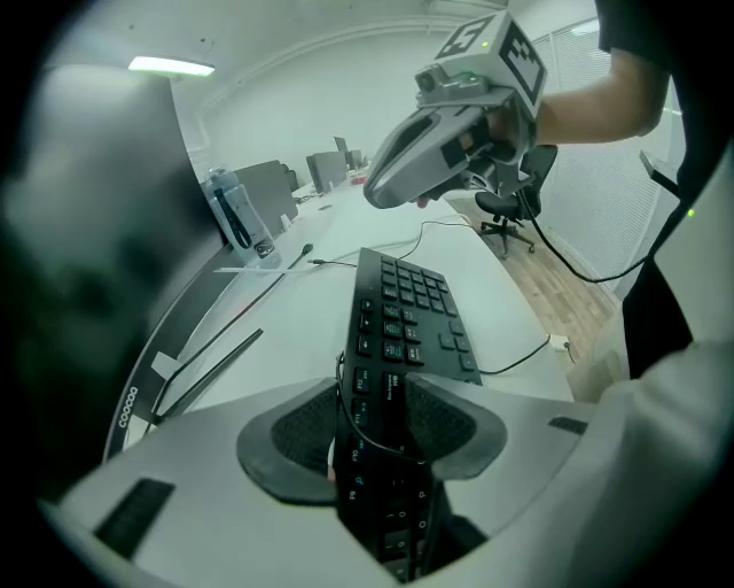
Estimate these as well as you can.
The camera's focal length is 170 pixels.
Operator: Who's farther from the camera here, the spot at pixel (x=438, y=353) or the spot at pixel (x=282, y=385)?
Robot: spot at pixel (x=282, y=385)
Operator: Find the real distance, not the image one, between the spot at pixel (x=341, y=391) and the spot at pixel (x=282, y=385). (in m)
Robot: 0.129
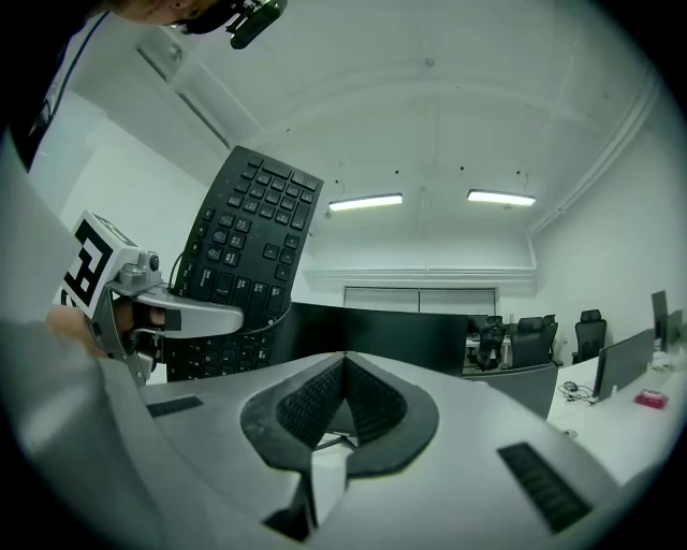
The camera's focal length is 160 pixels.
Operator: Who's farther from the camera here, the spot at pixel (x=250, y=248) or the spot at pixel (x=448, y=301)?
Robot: spot at pixel (x=448, y=301)
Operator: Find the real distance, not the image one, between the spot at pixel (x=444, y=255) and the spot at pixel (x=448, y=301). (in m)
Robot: 1.076
